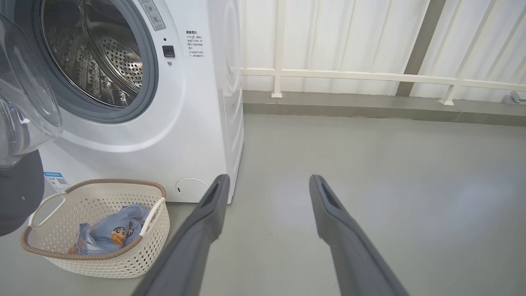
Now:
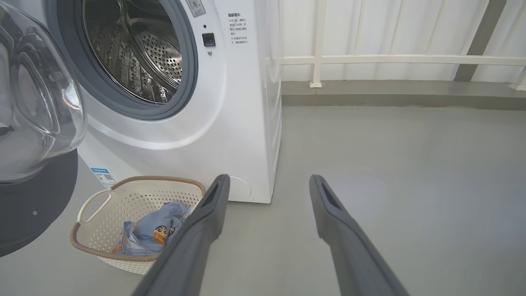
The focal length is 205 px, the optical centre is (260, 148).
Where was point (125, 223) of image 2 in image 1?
[81, 225]
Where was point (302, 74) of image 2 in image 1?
[264, 84]
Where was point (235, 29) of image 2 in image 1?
[193, 44]
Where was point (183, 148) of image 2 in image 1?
[143, 151]
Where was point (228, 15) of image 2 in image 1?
[186, 31]
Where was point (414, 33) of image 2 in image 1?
[361, 53]
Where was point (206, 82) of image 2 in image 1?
[167, 88]
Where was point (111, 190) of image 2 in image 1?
[66, 193]
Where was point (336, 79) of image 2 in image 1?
[296, 91]
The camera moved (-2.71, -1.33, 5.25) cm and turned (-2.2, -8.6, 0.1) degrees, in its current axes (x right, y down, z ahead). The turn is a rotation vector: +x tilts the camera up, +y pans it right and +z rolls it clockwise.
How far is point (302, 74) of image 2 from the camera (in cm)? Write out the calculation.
Same point in image 1: (264, 84)
Lens distortion: small
With the camera's turn undone = (264, 84) rotated by (2.2, 8.6, -0.1) degrees = (295, 74)
Parallax in x = 295 - 302 = -7 px, too small to triangulate
Estimated depth ≈ 122.2 cm
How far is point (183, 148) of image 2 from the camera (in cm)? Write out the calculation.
Same point in image 1: (143, 151)
Lens distortion: small
With the camera's turn undone = (143, 151) rotated by (2.2, 8.6, -0.1) degrees = (181, 143)
Parallax in y = 143 - 148 = -5 px, too small to triangulate
Estimated depth ≈ 51.1 cm
